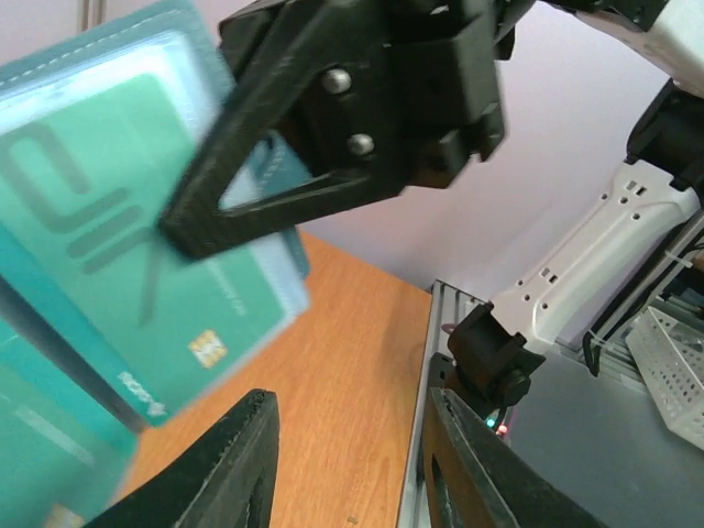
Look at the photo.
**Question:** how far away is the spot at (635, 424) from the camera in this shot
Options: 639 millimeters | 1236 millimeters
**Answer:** 639 millimeters

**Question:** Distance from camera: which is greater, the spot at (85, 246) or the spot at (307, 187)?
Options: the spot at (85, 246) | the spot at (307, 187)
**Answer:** the spot at (307, 187)

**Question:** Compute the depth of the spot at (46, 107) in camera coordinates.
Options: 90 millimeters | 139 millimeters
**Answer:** 90 millimeters

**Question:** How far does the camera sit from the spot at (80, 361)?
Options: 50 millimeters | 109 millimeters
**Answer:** 109 millimeters

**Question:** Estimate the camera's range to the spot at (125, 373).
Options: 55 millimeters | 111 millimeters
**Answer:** 111 millimeters

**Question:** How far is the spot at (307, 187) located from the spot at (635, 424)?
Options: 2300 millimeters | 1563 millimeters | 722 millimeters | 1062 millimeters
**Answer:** 722 millimeters

